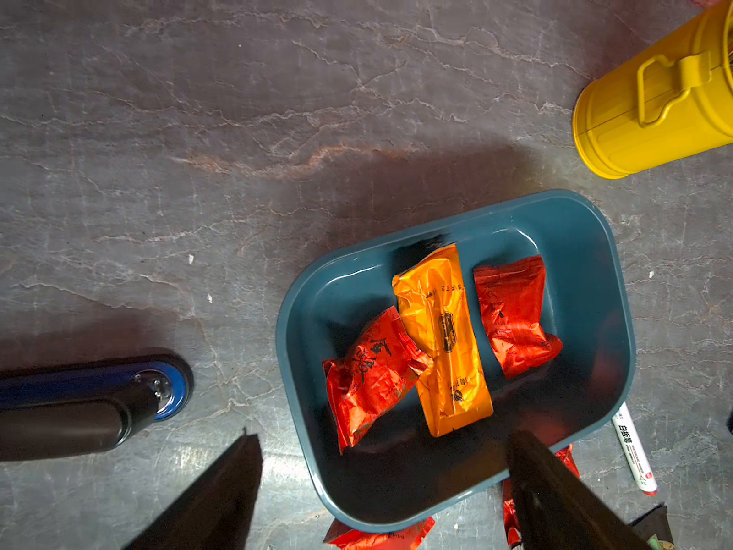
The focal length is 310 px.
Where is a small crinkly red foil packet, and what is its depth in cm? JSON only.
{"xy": [371, 379], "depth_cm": 20.8}
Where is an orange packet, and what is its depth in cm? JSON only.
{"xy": [429, 289], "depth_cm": 23.0}
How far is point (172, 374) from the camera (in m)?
0.208
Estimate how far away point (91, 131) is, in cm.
20.4
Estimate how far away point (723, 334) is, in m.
0.346
